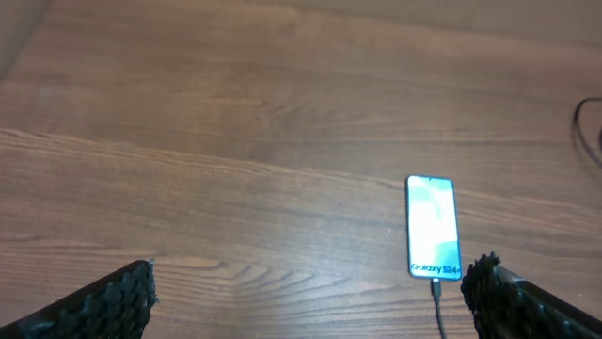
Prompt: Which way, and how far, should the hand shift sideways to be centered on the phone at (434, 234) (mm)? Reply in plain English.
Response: To be in line with the phone at (434, 234), the fingertips should slide 202 millimetres to the right.

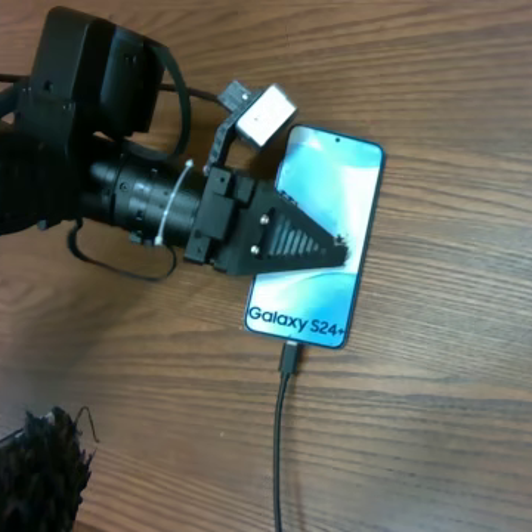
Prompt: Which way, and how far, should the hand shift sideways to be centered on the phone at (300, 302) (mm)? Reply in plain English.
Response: To be in line with the phone at (300, 302), the fingertips should slide 22 millimetres to the left.

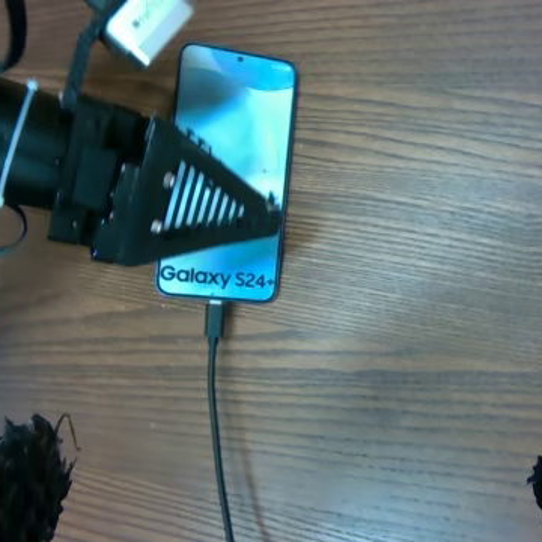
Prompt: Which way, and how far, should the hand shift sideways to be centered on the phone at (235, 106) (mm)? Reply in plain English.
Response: To be in line with the phone at (235, 106), the fingertips should slide 53 millimetres to the left.

